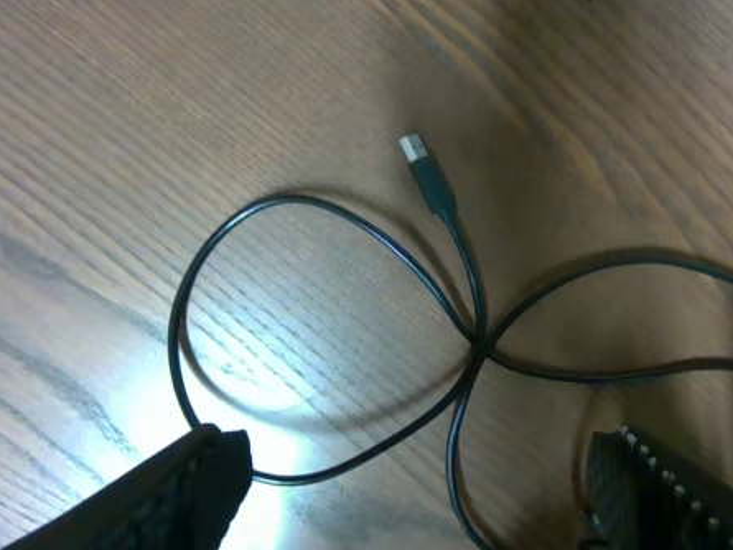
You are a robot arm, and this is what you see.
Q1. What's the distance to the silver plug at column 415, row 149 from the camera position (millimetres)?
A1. The depth is 263 millimetres.

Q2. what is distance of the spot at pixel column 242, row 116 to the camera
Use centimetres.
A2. 26.2 centimetres from the camera.

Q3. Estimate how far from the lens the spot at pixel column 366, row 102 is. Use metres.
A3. The spot at pixel column 366, row 102 sits about 0.262 metres away.

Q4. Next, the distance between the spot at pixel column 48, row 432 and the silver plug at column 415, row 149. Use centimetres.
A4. They're about 22.2 centimetres apart.

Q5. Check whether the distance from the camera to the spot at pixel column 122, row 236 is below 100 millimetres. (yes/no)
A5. no

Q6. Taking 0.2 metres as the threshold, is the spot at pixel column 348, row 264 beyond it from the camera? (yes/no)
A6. yes

